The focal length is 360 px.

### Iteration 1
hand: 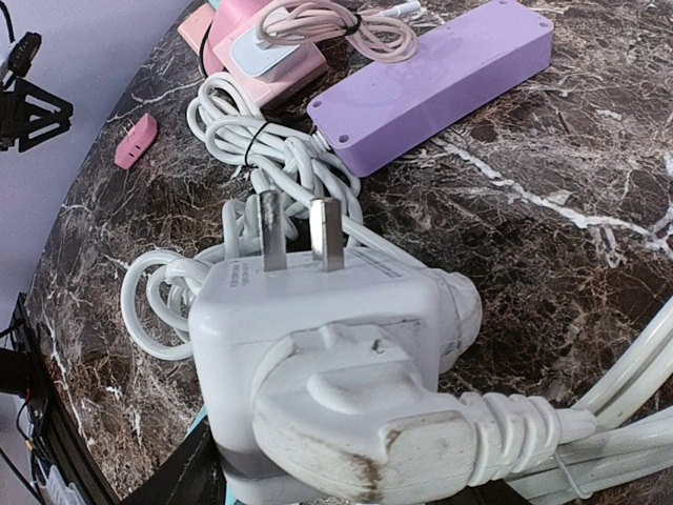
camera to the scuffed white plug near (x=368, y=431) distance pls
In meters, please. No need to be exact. about 0.05 metres

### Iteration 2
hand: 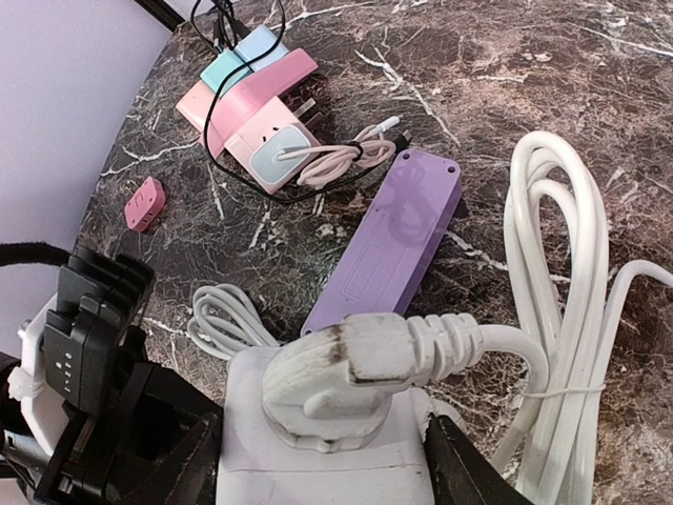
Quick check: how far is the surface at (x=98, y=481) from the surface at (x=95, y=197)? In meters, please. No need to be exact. about 0.57 metres
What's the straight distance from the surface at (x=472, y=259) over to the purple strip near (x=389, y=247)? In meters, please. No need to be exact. about 0.06 metres
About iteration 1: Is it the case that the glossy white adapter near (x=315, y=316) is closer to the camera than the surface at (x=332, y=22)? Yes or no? yes
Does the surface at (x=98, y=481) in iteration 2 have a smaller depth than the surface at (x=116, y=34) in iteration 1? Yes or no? yes

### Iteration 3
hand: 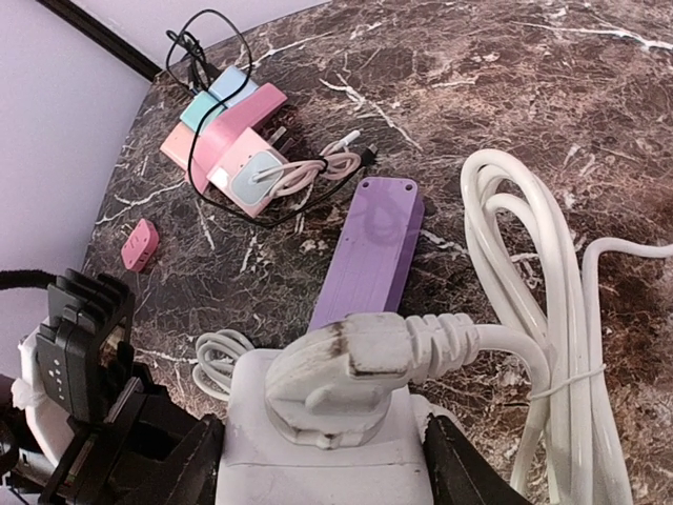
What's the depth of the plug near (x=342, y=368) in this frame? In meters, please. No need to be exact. about 0.07 metres
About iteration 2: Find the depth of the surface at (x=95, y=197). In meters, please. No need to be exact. about 0.54 metres
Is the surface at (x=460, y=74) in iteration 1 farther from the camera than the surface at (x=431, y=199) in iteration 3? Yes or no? no

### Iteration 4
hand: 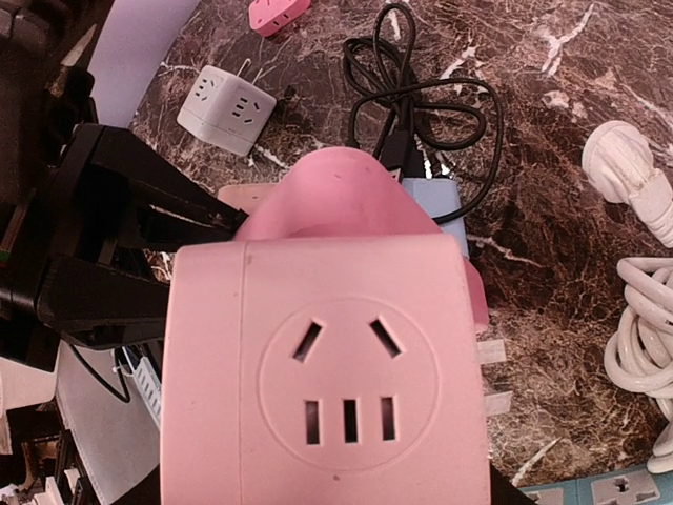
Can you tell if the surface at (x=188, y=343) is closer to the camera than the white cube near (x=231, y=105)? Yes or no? yes
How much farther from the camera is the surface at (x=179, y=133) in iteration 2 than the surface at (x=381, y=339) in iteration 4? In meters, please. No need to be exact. 0.39 metres
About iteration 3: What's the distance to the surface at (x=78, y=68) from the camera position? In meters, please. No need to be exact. about 0.54 metres
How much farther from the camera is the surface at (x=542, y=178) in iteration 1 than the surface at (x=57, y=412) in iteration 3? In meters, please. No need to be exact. 0.05 metres
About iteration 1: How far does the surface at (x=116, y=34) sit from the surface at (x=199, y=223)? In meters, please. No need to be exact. about 0.51 metres
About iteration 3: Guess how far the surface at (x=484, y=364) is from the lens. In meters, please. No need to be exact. about 0.23 metres
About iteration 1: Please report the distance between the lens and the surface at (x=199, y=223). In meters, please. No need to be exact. about 0.28 metres
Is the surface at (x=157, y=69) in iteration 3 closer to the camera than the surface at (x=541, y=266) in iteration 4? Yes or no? no
